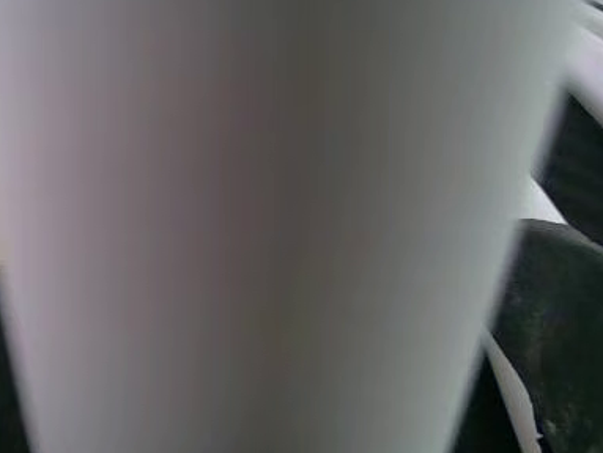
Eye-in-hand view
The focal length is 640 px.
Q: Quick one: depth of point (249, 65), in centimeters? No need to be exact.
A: 5 cm
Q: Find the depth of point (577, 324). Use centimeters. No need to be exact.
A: 7 cm
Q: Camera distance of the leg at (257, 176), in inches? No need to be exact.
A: 2 in
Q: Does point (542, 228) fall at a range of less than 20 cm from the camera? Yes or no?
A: Yes
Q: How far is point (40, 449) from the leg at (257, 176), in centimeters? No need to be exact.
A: 4 cm
